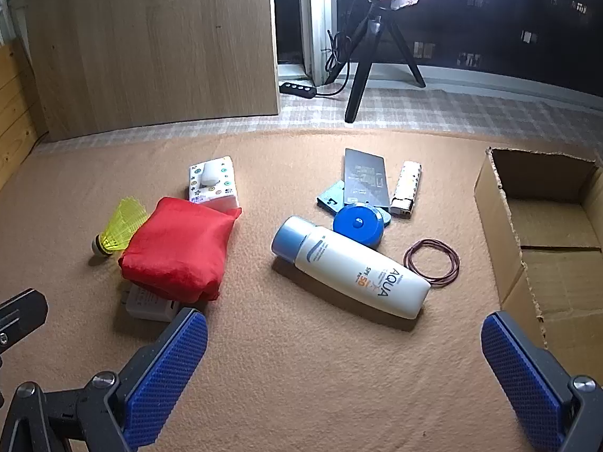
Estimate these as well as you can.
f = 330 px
[request] Look at the bottle: is the cardboard box at x=577, y=276 to its left or its right in the photo?
[reply] Right.
[request] Is the bottle too wide to fit in the gripper, which opens to 65 mm? Yes or no?
[reply] No.
[request] Which direction, right or left, would a robot push the bottle to get it to the yellow shuttlecock?
[reply] Left.
